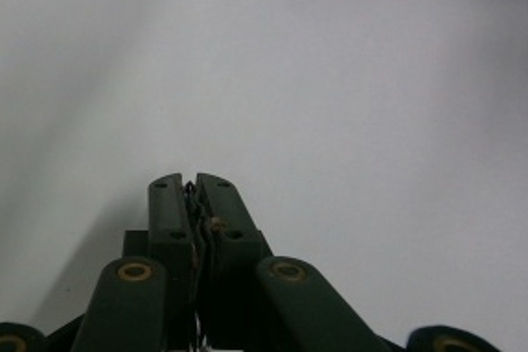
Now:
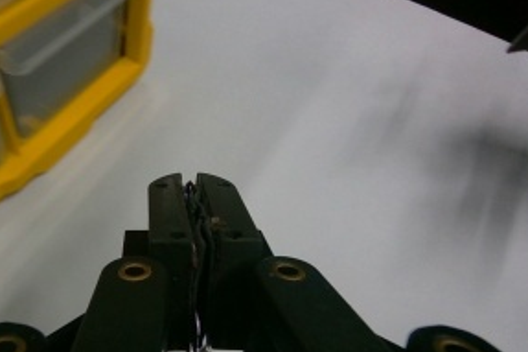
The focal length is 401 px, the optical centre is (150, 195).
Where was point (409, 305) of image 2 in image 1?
[458, 266]
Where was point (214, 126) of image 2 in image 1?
out of view
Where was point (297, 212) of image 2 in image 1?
[229, 102]
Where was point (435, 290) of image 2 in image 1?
[502, 227]
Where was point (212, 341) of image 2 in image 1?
on the gripper
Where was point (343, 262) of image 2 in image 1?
[326, 196]
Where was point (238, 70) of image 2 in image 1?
out of view
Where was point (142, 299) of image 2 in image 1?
on the gripper
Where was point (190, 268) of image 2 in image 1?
on the gripper
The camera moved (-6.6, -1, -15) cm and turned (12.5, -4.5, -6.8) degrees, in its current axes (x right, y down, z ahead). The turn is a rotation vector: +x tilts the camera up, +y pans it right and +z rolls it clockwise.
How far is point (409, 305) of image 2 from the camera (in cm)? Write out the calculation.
In image 1: (458, 266)
Lens distortion: small
Corrected for the turn = (458, 266) rotated by (-12.5, 4.5, 6.8) degrees = (522, 415)
Shift in x = 522 - 409 = 113 px
Pixels from centre = 522 - 150 = 372 px
Depth = (focal length · move right - pixels from centre · move ahead) / shift = (401 · (-6.6) - 372 · (-15)) / 113 = (-2646.6 - (-5580)) / 113 = 2933.4 / 113 = 26.0 cm
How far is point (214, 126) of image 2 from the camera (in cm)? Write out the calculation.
In image 1: out of view, so can't triangulate
Depth by eye ≈ 32.0 cm
